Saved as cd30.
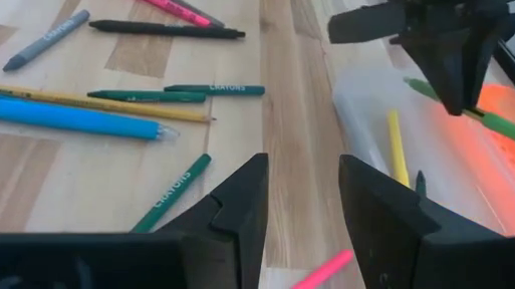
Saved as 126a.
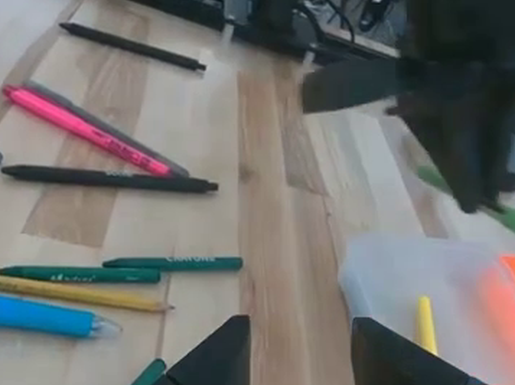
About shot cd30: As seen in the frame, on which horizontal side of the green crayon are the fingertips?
right
